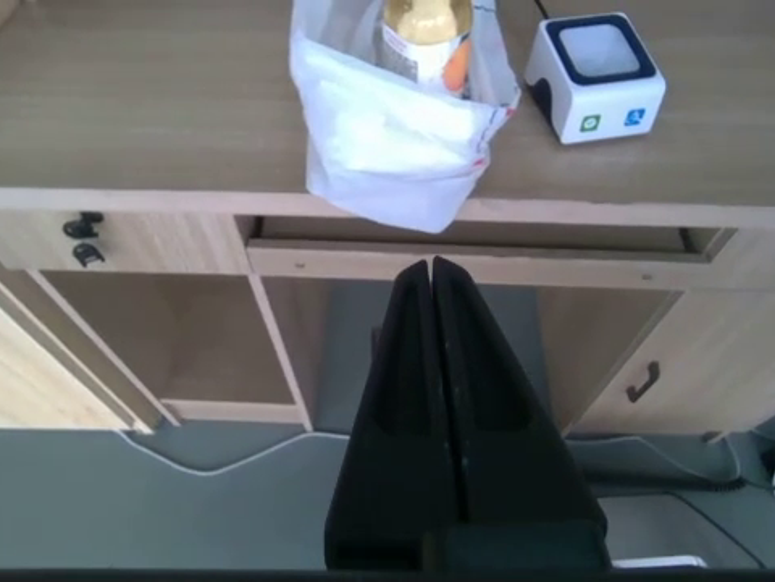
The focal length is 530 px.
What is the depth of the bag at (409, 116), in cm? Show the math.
True span ≈ 16.1 cm
Opposite edges: (305, 116), (507, 116)
Apparent span = 507 - 305 = 202 px
Depth = focal length * true span / apparent span = 530 * 16.1 / 202 = 42.2 cm
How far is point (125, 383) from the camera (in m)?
0.940
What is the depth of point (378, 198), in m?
0.435
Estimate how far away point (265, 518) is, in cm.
98.9
